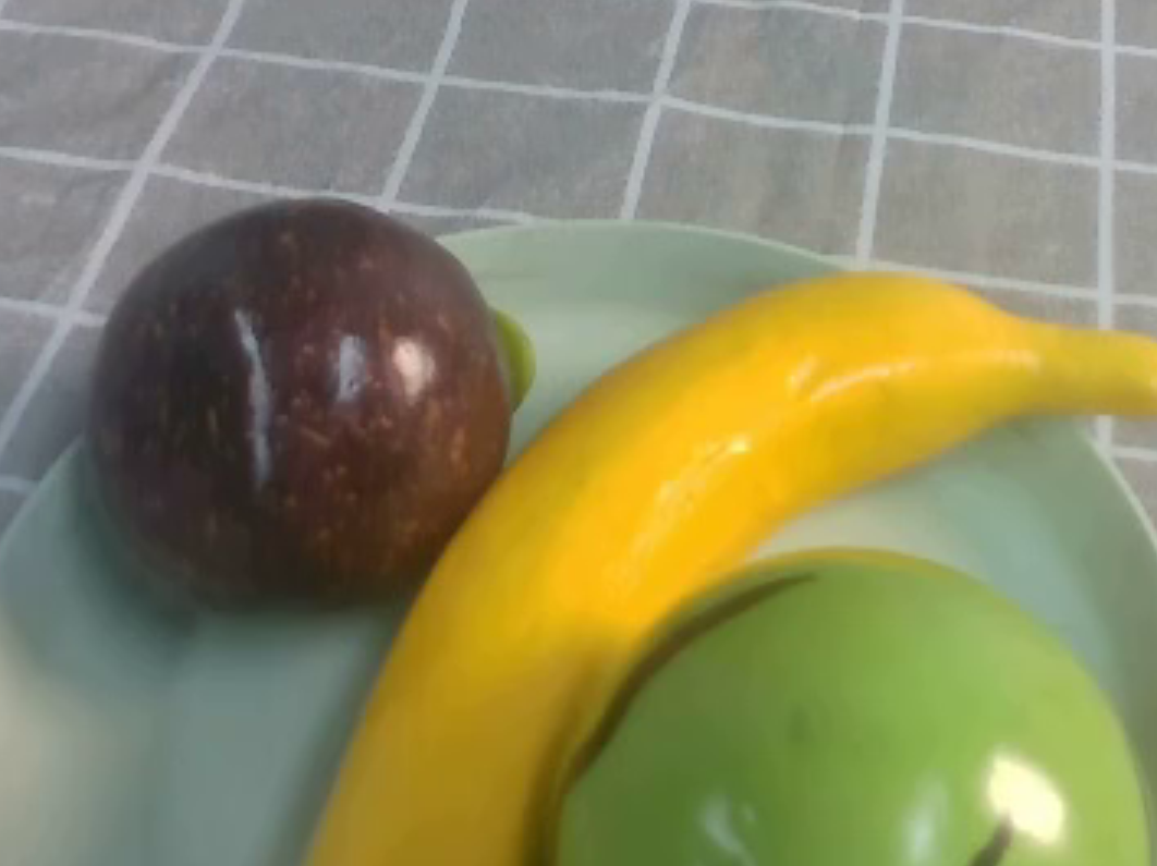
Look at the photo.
Input: Determine the physical width of the purple fruit.
Output: 0.07 meters
